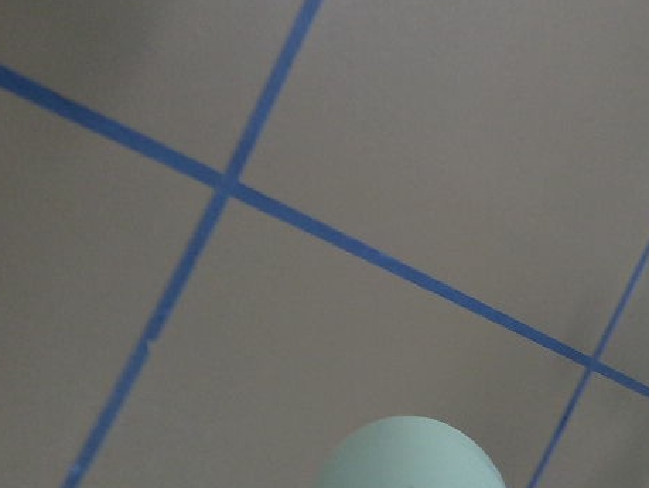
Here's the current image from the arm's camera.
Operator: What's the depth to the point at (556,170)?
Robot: ~50.5 cm.
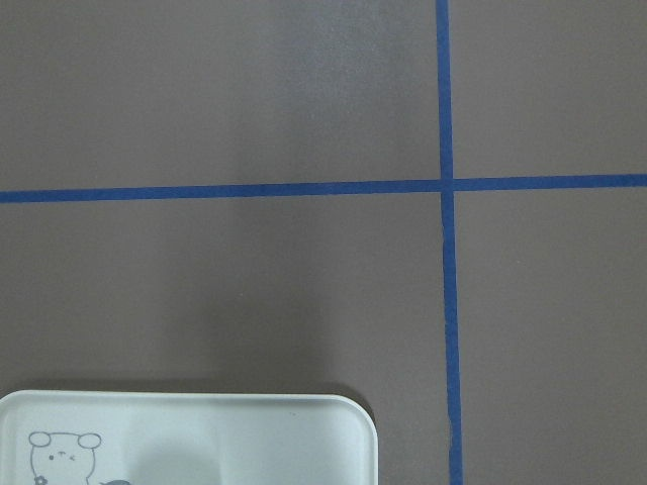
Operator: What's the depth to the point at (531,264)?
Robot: ~36.3 cm.
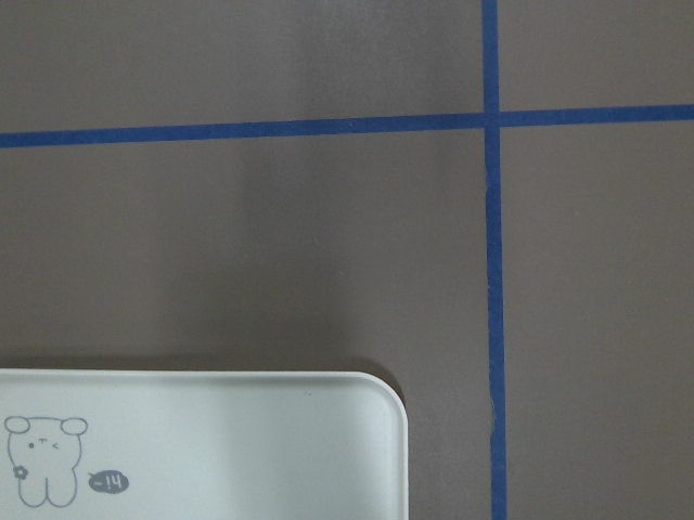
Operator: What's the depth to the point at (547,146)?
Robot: ~32.3 cm.
